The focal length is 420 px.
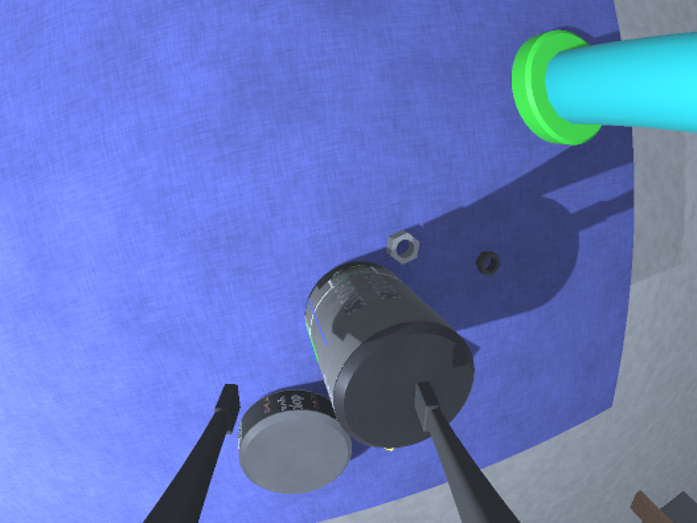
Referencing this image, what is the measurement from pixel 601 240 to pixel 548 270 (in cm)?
6.7

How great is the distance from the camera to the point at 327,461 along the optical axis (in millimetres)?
285

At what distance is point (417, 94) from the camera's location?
10.34 inches

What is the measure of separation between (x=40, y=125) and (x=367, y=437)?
0.901 ft

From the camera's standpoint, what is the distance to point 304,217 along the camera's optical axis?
26.9 centimetres

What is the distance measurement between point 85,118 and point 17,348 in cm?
17.9

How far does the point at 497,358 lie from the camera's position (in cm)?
33.8

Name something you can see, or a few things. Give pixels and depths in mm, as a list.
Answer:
- nut (410, 250): 285 mm
- can (384, 354): 182 mm

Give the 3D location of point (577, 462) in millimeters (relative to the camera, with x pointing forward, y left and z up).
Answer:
(1574, -1070, -914)

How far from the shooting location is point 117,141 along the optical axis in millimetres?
227

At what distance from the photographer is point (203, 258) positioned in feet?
0.854

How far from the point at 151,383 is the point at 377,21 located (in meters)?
0.298

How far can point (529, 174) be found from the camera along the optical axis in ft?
0.976

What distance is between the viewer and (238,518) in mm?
327

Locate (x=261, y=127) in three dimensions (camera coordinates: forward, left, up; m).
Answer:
(0.247, 0.054, 0.083)
